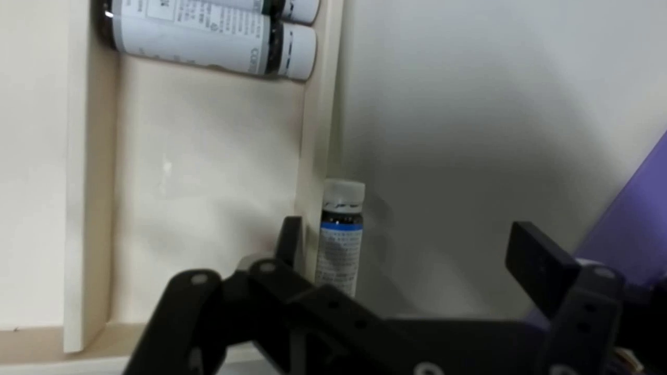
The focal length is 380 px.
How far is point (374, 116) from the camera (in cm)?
19.6
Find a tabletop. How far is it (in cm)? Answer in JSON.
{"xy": [454, 104], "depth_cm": 20.8}
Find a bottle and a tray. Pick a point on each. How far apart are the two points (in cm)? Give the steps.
Bottle: at (341, 242), depth ≈ 17.8 cm
Tray: at (318, 120), depth ≈ 17.0 cm
Difference in the image plane ≈ 5.6 cm
Depth difference = 17.8 - 17.0 = 0.8 cm
Straight-line distance = √(difference in the image plane² + depth difference²) = √(5.6² + 0.8²) = 5.7 cm
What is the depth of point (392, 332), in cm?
8.0
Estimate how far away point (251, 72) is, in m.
0.164
